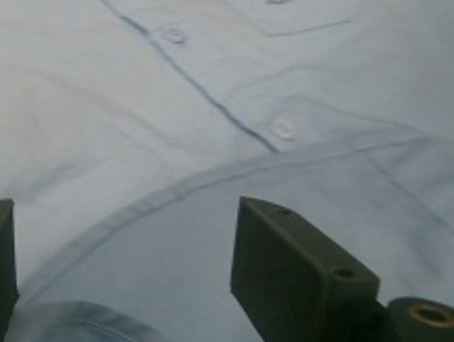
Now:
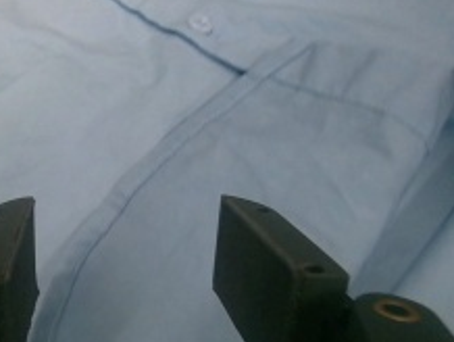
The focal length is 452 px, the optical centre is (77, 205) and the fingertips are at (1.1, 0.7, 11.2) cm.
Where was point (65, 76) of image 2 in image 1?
[144, 167]
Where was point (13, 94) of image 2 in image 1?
[92, 181]
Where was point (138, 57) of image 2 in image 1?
[217, 156]
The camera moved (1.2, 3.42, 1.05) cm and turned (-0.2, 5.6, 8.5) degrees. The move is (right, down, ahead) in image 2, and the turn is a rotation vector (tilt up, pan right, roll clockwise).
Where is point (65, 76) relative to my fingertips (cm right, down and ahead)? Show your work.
In image 1: (144, 167)
Lens distortion: small
Without the rotation = (144, 167) rotated by (0.2, -5.6, -8.5) degrees = (93, 160)
Shift in y = 160 - 76 = 84 px
Pixels from centre = 160 - 205 = -45 px
Depth = (focal length * move down - pixels from centre * move ahead) / shift = (452 * 3.42 - (-45) * 1.05) / 84 = (1545.84 - (-47.25)) / 84 = 1593.09 / 84 = 19.0 cm
Right of the camera = (x - centre x) * depth / focal length = (65 - 77) * 19.0 / 452 = -0.5 cm
Down from the camera = (y - centre y) * depth / focal length = (76 - 205) * 19.0 / 452 = -5.4 cm
From the fingertips = (right, down, depth) - fingertips = (-0.5, -5.4, 19.0) - (1.1, 0.7, 11.2) = (-1.6, -6.1, 7.8) cm
Between the fingers? no
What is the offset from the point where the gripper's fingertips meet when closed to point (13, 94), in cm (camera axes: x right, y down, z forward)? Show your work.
In image 1: (92, 181)
Lens distortion: small
Without the rotation = (92, 181) rotated by (0.2, -5.6, -8.5) degrees = (44, 181)
Shift in y = 181 - 94 = 87 px
Pixels from centre = 181 - 205 = -24 px
Depth = (focal length * move down - pixels from centre * move ahead) / shift = (452 * 3.42 - (-24) * 1.05) / 87 = (1545.84 - (-25.2)) / 87 = 1571.04 / 87 = 18.1 cm
Right of the camera = (x - centre x) * depth / focal length = (13 - 77) * 18.1 / 452 = -2.6 cm
Down from the camera = (y - centre y) * depth / focal length = (94 - 205) * 18.1 / 452 = -4.4 cm
From the fingertips = (right, down, depth) - fingertips = (-2.6, -4.4, 18.1) - (1.1, 0.7, 11.2) = (-3.7, -5.1, 6.9) cm
Between the fingers? no
